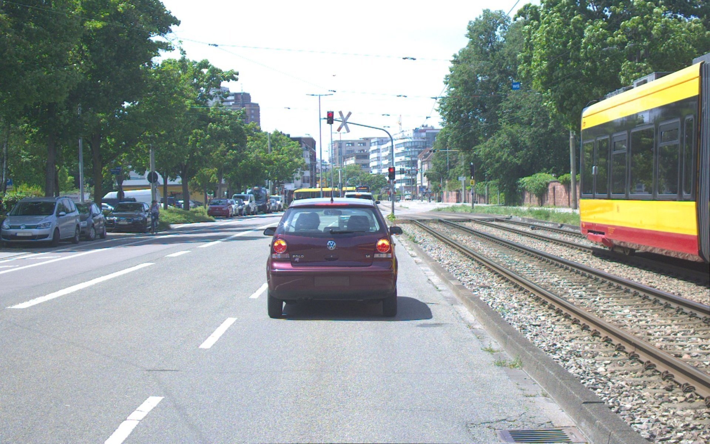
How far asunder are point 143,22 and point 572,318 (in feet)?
136

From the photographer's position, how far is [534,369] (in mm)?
11012

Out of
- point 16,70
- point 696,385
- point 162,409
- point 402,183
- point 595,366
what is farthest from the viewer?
point 402,183

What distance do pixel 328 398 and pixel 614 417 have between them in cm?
238

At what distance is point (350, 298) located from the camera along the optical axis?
14.8 metres

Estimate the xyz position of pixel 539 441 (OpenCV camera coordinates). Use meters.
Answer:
(1.21, 1.44, 8.23)

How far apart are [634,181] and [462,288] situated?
680 centimetres

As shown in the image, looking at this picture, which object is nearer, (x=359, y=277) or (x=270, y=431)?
(x=270, y=431)

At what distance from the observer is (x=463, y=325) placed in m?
14.9

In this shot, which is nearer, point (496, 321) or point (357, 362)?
point (357, 362)

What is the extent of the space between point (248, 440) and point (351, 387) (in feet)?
7.55

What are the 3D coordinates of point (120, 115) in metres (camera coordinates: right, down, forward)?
(-11.43, -5.00, 62.40)

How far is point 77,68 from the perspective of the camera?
5312cm

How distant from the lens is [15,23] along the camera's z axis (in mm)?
40938

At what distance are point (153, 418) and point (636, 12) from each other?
57.2m

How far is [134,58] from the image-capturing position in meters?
55.7

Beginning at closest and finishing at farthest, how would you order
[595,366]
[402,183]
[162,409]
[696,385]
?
[162,409] < [696,385] < [595,366] < [402,183]

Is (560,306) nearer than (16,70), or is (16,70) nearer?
(560,306)

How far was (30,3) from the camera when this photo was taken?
4487cm

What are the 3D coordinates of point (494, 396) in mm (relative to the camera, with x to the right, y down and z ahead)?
(1095, 1372, 9798)

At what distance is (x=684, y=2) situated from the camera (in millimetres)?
65169

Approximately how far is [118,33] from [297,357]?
44230 mm

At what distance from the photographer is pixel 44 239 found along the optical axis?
42199 millimetres
